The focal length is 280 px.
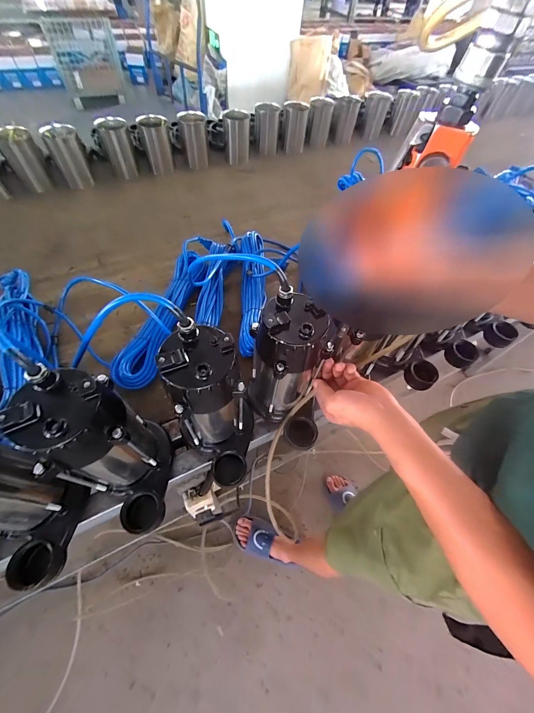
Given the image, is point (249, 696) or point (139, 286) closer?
point (139, 286)

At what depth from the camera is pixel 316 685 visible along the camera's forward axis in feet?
3.040

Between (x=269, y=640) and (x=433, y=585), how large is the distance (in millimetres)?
882

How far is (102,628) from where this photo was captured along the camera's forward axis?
93.3cm

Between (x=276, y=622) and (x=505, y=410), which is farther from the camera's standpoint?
(x=276, y=622)

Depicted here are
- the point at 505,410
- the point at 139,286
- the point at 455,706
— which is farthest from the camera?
the point at 455,706

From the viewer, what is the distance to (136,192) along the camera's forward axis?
2.795 feet

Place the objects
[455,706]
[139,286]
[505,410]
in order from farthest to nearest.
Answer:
[455,706]
[139,286]
[505,410]

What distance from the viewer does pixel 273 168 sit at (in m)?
1.028

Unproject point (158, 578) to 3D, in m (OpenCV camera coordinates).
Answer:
(-0.393, 0.804, 1.015)

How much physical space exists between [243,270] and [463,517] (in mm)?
576

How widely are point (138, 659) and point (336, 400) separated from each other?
1.199 metres

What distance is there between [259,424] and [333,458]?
0.878 metres

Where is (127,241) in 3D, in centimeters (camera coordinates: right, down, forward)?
(-37.0, -30.5, 74.2)

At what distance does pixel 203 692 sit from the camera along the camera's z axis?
0.897 m

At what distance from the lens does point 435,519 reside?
0.294 m

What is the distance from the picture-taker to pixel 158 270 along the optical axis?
715 millimetres

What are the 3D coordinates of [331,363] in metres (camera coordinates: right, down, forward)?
(0.097, 0.010, 0.420)

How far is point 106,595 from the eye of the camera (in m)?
0.976

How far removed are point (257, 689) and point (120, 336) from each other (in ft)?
3.858

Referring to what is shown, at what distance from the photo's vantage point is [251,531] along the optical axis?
107.4cm

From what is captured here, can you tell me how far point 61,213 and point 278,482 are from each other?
1217 mm

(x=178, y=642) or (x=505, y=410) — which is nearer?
(x=505, y=410)
